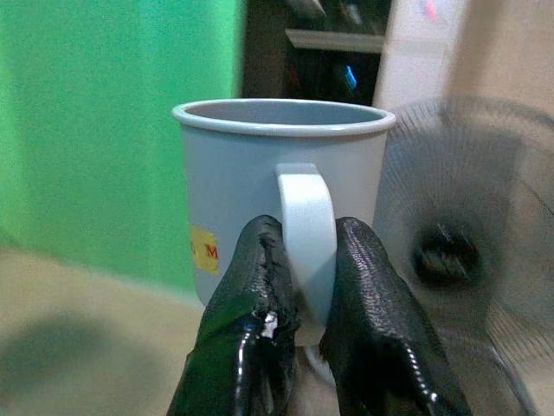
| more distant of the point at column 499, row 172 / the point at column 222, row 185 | point at column 499, row 172 |
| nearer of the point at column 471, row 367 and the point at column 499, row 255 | point at column 499, row 255 |
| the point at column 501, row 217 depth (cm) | 47.0 |
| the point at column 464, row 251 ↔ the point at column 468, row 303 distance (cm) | 7.8 |
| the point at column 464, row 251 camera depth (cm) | 48.5 |
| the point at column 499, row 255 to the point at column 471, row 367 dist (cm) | 22.0 |
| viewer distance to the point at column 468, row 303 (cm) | 49.7 |
